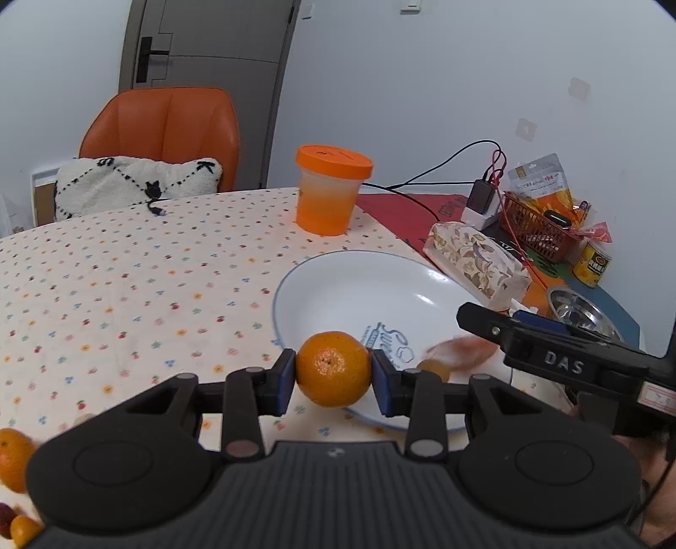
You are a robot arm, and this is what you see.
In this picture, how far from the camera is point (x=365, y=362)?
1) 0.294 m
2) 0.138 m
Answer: 2
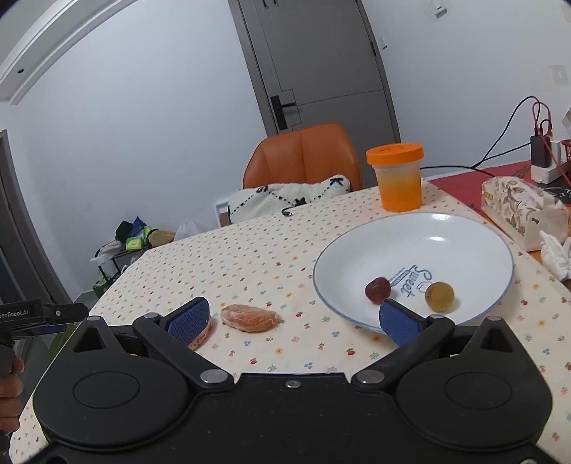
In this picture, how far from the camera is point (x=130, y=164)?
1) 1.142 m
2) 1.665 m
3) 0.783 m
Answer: 2
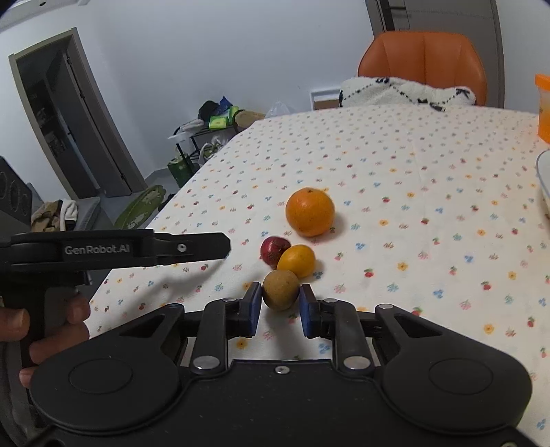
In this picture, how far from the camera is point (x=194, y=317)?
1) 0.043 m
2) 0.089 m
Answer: 2
